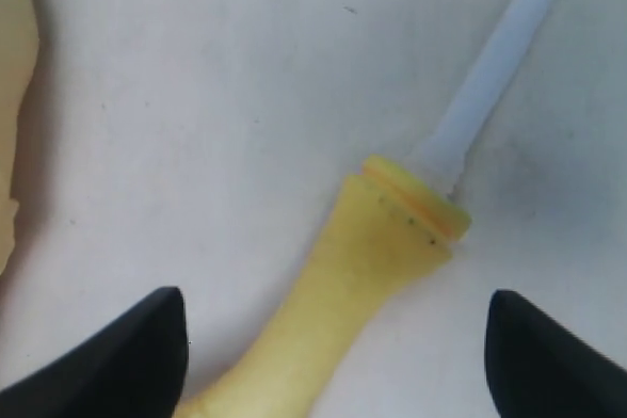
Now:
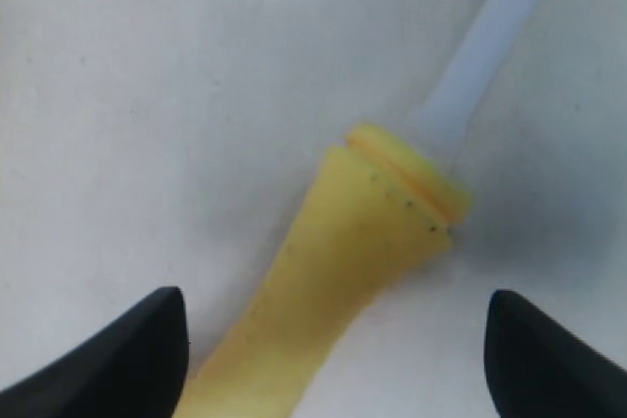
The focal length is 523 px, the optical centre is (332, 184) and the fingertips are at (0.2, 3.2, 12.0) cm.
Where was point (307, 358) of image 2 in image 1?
[328, 356]
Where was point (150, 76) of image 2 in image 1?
[199, 116]
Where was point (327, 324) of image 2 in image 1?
[345, 326]
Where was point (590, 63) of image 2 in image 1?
[587, 89]
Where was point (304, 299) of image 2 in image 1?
[324, 302]
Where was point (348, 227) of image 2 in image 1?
[361, 239]
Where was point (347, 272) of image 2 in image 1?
[359, 277]
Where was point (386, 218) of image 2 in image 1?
[391, 233]
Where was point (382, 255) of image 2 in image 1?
[389, 262]
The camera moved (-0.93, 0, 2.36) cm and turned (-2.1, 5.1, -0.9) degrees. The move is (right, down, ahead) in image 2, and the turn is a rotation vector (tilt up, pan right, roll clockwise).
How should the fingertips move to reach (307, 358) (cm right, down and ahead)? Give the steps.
Match in image 1: (328, 356)
Lens distortion: small
With the camera's turn undone = (328, 356) rotated by (2.1, -5.1, 0.9) degrees = (279, 335)
Parallax in x = 279 - 307 = -28 px
Pixels from centre = 279 - 332 = -53 px
Depth = (focal length · move right - pixels from centre · move ahead) / parallax = (523 · (-0.93) - (-53) · 2.36) / (-28) = (-486.39 - (-125.08)) / (-28) = -361.31 / (-28) = 12.9 cm
Right of the camera = (x - centre x) · depth / focal length = (307 - 332) · 12.9 / 523 = -0.6 cm
Down from the camera = (y - centre y) · depth / focal length = (358 - 184) · 12.9 / 523 = 4.3 cm
From the fingertips = (right, down, depth) - fingertips = (-0.6, 4.3, 12.9) - (0.2, 3.2, 12.0) = (-0.8, 1.1, 0.9) cm
Between the fingers? maybe
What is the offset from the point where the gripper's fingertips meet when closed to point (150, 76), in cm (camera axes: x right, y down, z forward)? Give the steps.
Match in image 1: (199, 116)
Lens distortion: small, but the parallax is too slight for a reliable depth
Depth ≈ 17.4 cm
Right of the camera = (x - centre x) · depth / focal length = (150 - 332) · 17.4 / 523 = -6.1 cm
Down from the camera = (y - centre y) · depth / focal length = (76 - 184) · 17.4 / 523 = -3.6 cm
From the fingertips = (right, down, depth) - fingertips = (-6.1, -3.6, 17.4) - (0.2, 3.2, 12.0) = (-6.3, -6.8, 5.4) cm
Between the fingers? no
